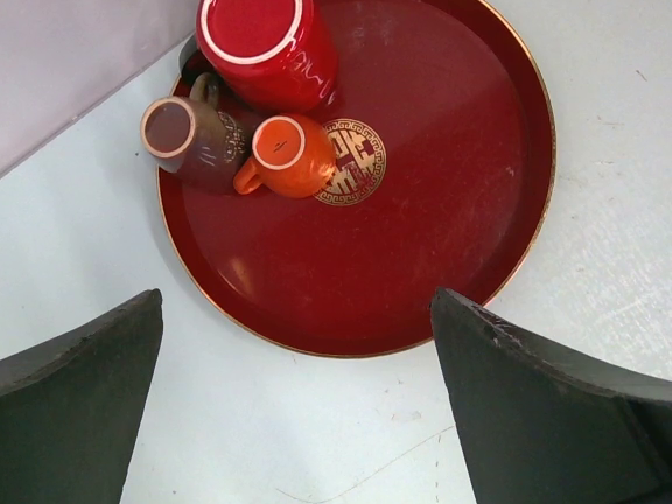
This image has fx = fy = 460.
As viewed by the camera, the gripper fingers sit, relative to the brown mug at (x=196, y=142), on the right.
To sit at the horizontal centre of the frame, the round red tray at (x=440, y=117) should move left.
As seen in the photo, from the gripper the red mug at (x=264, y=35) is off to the left.
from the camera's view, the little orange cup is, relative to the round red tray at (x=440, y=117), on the left.
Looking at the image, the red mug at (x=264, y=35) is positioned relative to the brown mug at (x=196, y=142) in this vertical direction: up.
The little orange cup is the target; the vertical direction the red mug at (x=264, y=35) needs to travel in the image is down.
